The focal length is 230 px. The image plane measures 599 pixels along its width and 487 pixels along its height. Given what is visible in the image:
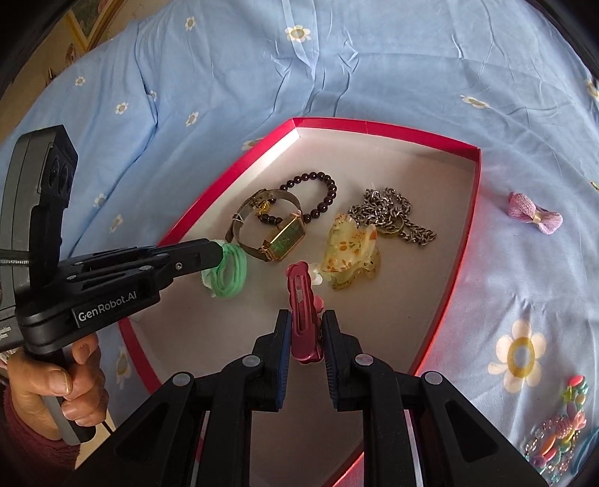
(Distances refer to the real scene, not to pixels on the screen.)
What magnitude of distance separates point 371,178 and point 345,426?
18.2cm

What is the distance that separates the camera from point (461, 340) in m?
0.10

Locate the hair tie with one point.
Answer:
(228, 271)

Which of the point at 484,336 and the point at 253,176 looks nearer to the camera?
the point at 484,336

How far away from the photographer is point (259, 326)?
0.14 meters

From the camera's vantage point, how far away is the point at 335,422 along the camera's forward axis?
9.8 centimetres

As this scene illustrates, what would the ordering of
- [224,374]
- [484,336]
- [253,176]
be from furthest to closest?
1. [253,176]
2. [484,336]
3. [224,374]

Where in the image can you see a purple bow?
(535,217)

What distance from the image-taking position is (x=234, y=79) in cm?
37.0

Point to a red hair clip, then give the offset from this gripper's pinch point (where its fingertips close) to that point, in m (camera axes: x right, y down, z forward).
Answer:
(301, 303), offset (-0.003, -0.011, -0.005)

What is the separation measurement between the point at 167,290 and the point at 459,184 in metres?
0.27

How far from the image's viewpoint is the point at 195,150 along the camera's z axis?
0.34 m

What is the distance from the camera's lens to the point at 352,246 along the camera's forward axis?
12.8 cm

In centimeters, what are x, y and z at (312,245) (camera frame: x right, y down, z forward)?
(0.5, -0.8, 16.4)

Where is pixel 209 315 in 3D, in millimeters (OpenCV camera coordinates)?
(-69, 43, 155)

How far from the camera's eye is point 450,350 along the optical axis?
99mm

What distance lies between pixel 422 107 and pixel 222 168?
25.5 centimetres

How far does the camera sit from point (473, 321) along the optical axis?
0.334 ft

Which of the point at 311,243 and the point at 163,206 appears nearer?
the point at 311,243

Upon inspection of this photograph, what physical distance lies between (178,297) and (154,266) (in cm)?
7.3
